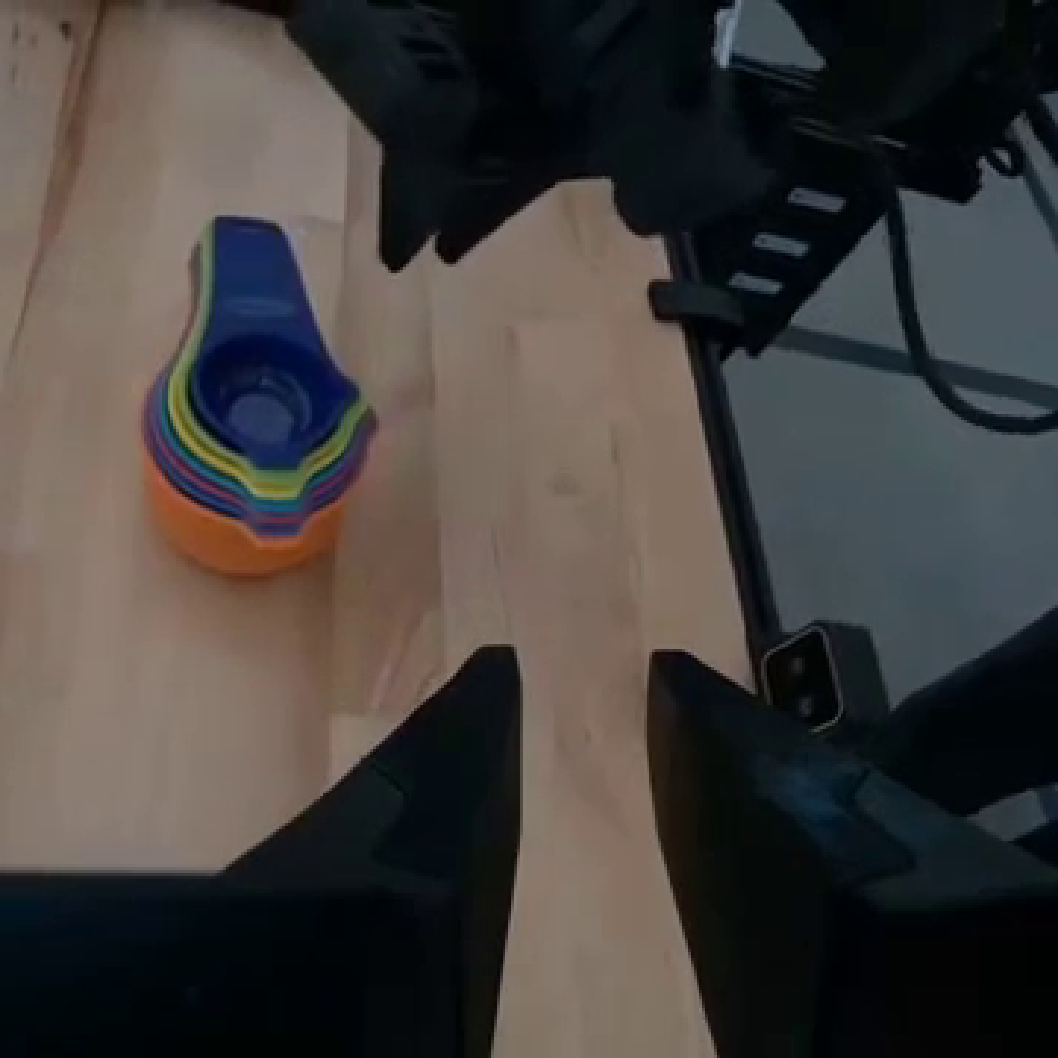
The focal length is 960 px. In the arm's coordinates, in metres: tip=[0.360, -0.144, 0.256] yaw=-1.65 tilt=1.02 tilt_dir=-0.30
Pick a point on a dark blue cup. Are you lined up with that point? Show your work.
Dark blue cup: pixel (268, 383)
Where the gripper would land, going straight down: (283, 1045)
Error right in the picture ≈ -0.048 m
Error up in the picture ≈ 0.208 m
Picture right, in the arm's axes = (cos(yaw), sin(yaw)) = (cos(-1.65), sin(-1.65)) = (-0.079, -0.997)
Picture up, in the arm's axes = (-sin(yaw), cos(yaw)) = (0.997, -0.079)
Move = error right × picture right + error up × picture up = -0.048 × (-0.079, -0.997) + 0.208 × (0.997, -0.079) = (0.211, 0.031) m
Goal = tip + move = (0.360, -0.144) + (0.211, 0.031) = (0.571, -0.113) m
Length of the move = √(0.211² + 0.031²) = 0.213 m
Lined up (within 0.02 m)? 0.213 ≥ 0.02, so no
